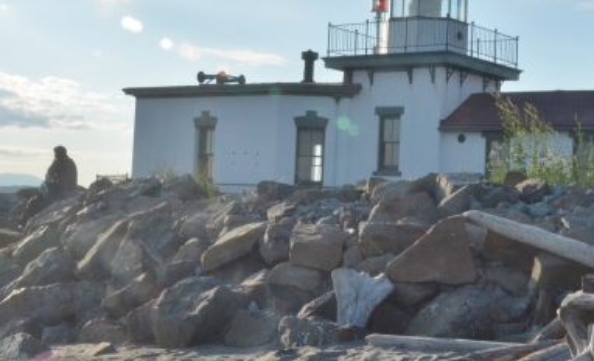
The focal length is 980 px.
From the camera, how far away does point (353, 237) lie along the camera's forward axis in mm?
10688

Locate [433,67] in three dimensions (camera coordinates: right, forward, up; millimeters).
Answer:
(3530, 25269, 2932)

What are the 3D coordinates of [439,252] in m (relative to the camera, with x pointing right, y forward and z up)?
(1.36, 9.28, -0.69)

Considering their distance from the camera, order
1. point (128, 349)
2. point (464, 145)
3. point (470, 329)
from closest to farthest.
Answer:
point (470, 329)
point (128, 349)
point (464, 145)

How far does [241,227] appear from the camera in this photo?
38.3ft

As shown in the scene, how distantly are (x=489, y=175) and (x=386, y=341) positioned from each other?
16271 mm

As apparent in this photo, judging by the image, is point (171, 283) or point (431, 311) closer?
point (431, 311)

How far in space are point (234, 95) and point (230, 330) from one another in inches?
733

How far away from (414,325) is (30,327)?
191 inches

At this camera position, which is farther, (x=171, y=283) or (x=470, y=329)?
(x=171, y=283)

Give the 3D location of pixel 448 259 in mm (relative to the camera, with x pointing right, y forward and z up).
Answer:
(1441, 9247, -748)

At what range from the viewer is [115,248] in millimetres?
12618

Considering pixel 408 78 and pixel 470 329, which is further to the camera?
pixel 408 78

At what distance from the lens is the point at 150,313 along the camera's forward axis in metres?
10.1

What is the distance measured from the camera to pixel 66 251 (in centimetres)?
1372

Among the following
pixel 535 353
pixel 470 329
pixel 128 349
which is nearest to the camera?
pixel 535 353

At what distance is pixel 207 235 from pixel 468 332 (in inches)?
204

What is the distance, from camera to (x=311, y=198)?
1374cm

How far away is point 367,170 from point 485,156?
11.5 ft

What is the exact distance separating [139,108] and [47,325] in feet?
60.9

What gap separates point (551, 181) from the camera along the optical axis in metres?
14.7

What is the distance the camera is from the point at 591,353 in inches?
228

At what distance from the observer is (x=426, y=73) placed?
25.5m
